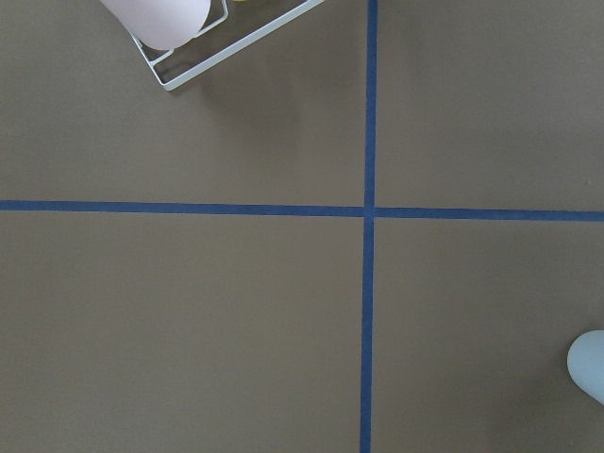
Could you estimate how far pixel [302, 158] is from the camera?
430 mm.
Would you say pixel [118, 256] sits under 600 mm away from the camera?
Yes.
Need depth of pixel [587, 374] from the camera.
370 mm.
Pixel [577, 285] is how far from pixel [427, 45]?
269 mm.
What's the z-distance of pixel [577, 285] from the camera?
407 mm.
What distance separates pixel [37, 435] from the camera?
419 mm.
